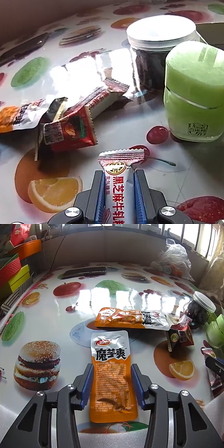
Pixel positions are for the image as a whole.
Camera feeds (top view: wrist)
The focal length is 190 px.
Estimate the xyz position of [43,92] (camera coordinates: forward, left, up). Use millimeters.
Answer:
(251, 98, 29)

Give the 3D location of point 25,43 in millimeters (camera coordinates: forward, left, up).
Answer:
(455, 242, 196)

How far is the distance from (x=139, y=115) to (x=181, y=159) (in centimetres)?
6.1

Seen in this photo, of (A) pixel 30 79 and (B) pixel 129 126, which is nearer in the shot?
(B) pixel 129 126

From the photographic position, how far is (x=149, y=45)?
0.155 metres

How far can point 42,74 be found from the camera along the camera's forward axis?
0.292m

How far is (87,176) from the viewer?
0.145 metres

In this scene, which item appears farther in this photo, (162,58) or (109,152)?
(162,58)

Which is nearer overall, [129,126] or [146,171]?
[146,171]

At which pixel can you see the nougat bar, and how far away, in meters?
(119, 193), 0.102 meters

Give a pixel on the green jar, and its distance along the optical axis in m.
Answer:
[199, 94], 0.103 m

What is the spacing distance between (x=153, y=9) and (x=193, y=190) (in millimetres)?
417

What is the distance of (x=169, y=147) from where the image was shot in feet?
0.470

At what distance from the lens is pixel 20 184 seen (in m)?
0.155

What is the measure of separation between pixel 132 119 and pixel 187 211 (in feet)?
0.317

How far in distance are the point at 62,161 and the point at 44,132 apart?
0.031 m

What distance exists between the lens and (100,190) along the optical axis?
0.098 m

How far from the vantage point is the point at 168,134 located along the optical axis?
15.2 cm

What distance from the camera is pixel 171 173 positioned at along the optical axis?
0.128 m
